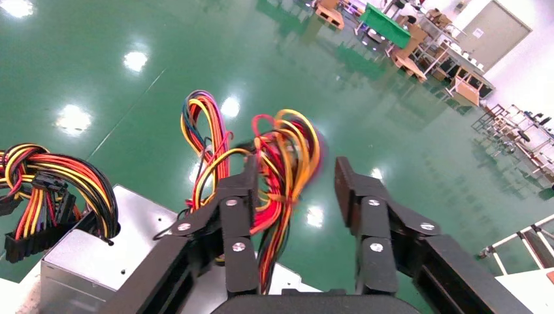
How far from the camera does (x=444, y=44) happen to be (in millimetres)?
5925

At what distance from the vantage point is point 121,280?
223mm

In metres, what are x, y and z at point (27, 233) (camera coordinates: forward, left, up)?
(0.211, 0.188, -0.055)

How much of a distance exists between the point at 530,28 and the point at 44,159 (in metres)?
7.908

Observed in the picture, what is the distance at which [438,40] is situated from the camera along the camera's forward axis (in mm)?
5975

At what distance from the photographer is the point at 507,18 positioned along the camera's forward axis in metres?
5.600

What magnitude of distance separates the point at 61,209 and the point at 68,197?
1.2cm

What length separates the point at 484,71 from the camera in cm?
620.7

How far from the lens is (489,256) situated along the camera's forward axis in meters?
2.469

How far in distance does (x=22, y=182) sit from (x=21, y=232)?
0.039 m

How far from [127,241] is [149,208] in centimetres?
4.0

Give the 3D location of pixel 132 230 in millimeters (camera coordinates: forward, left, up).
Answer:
(253, 130, -63)

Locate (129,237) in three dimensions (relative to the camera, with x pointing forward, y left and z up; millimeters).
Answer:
(247, 130, -68)

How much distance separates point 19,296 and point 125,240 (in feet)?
0.381

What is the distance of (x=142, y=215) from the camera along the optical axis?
0.267 metres

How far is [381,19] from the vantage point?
194.14 inches

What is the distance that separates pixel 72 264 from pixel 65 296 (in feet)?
0.141

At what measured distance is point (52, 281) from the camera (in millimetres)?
222
